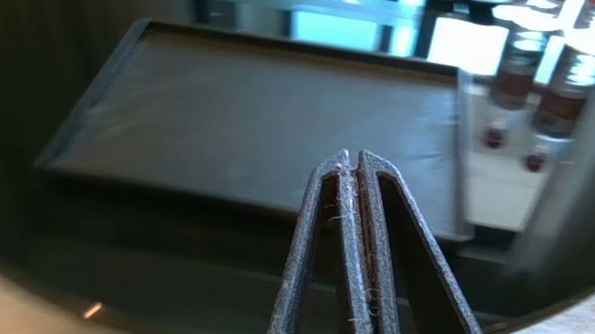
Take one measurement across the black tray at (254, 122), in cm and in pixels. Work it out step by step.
Physical size ≈ 36.2 cm
Edges: (83, 96), (462, 155)
Size in pixels = √((462 - 83)² + (155 - 96)²) = 384 px
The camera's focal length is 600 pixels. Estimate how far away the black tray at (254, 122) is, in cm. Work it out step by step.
Distance = focal length × physical size / size in pixels = 600 × 36.2 / 384 = 56.6 cm
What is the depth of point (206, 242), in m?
0.460
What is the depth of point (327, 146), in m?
0.540
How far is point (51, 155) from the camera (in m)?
0.512
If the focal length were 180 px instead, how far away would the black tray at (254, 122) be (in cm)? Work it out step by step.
Distance = focal length × physical size / size in pixels = 180 × 36.2 / 384 = 17.0 cm
